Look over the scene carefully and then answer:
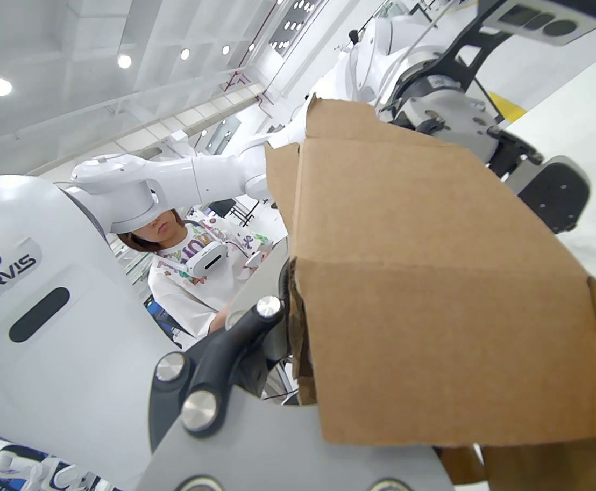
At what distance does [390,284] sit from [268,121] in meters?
7.124

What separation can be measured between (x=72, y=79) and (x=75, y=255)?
5294 mm

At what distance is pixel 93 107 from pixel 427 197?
18.993 feet

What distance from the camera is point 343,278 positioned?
0.061 meters

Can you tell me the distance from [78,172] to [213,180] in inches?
8.45

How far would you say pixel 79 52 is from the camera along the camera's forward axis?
3.462 meters

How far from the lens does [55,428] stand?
11.70 inches

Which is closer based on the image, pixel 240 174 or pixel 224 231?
pixel 240 174

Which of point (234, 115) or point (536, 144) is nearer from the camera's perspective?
point (536, 144)

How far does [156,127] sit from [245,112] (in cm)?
211.3

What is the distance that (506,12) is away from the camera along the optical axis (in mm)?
120

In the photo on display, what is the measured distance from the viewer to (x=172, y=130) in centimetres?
548.0

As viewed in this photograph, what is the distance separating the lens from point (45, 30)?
2.885m

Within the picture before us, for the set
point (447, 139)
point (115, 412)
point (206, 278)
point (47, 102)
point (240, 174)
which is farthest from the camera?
point (47, 102)

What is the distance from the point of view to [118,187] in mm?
442

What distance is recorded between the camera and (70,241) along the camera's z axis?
1.033 feet

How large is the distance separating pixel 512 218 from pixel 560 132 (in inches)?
16.96

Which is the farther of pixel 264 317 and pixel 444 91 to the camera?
pixel 444 91

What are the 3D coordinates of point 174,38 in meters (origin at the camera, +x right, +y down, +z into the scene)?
(-2.349, -3.891, 4.504)

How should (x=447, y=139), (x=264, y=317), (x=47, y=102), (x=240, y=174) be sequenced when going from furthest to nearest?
(x=47, y=102) > (x=240, y=174) > (x=447, y=139) > (x=264, y=317)

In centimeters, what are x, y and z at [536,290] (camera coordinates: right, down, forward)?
(6.0, 1.2, 6.0)

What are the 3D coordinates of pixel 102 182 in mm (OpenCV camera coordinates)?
(-328, -105, 423)

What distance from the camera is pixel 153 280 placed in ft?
2.790
